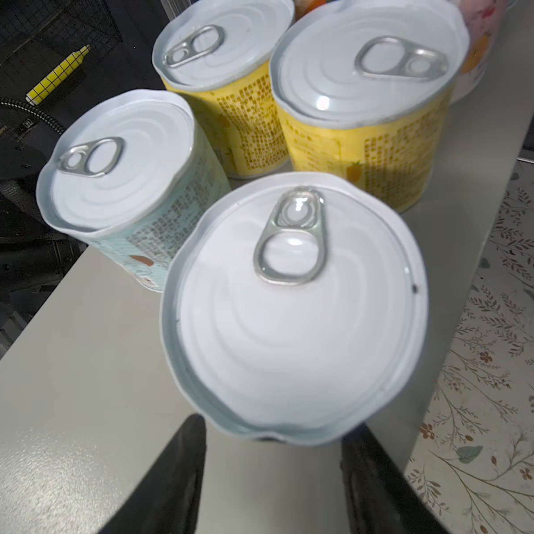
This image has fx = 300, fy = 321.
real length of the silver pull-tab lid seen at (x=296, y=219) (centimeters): 3.0
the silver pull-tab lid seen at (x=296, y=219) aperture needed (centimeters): 2.1
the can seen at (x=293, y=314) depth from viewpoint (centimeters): 8.3
